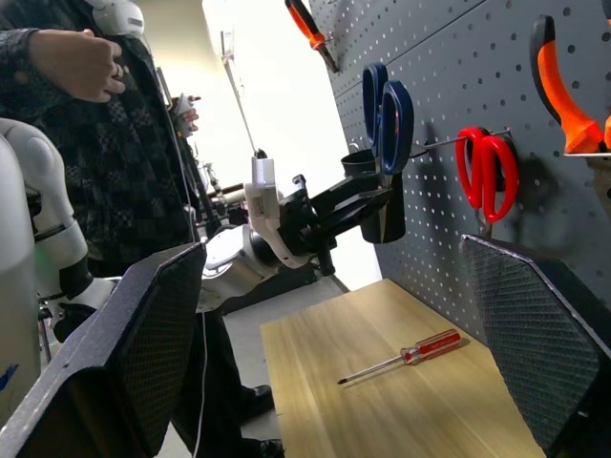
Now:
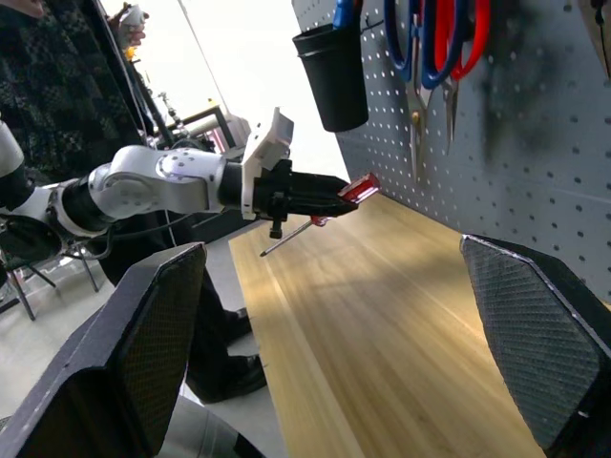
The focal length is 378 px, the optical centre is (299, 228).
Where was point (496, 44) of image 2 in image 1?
[525, 196]
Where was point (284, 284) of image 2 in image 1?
[312, 382]
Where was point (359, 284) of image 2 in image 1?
[388, 393]
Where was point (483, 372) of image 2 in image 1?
out of view
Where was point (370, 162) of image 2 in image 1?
[403, 264]
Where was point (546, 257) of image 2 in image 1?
on the gripper
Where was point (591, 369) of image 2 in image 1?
on the gripper
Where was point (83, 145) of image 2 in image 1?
[133, 222]
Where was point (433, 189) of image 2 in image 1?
[465, 302]
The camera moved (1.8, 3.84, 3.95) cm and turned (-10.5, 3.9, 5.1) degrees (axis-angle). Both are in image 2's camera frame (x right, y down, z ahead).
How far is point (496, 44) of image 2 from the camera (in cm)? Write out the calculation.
Same point in image 1: (525, 196)
Lens distortion: small
With the camera's turn undone = (525, 196) rotated by (10.5, -3.9, -5.1) degrees = (492, 108)
Parallax in y = 108 - 44 = 64 px
Pixels from centre = 108 - 228 = -120 px
Depth = (focal length * move down - pixels from centre * move ahead) / parallax = (378 * 3.84 - (-120) * 3.95) / 64 = (1451.52 - (-474)) / 64 = 1925.52 / 64 = 30.1 cm
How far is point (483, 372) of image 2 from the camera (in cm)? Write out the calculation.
Same point in image 1: out of view, so can't triangulate
Depth: about 29.4 cm
